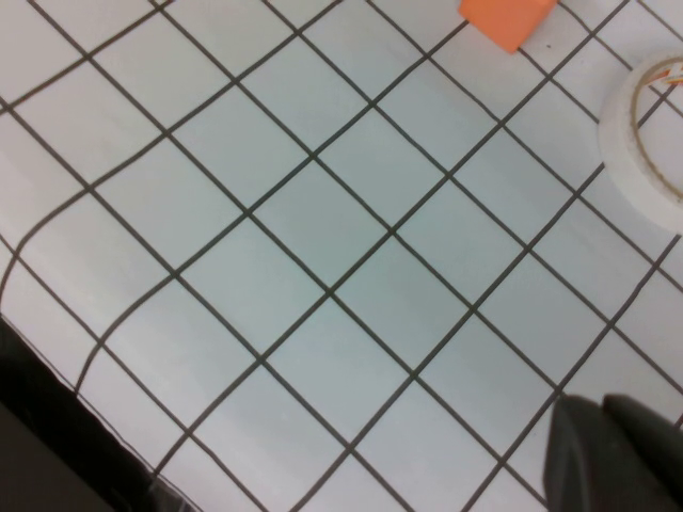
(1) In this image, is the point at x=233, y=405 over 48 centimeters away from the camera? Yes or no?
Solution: no
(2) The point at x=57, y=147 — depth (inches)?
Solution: 10.4 inches
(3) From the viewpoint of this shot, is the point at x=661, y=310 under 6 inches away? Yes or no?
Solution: no
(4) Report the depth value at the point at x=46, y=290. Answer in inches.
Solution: 9.7 inches
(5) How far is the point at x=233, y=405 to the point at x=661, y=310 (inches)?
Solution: 7.7 inches
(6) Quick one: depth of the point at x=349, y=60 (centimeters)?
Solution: 30.1 centimeters
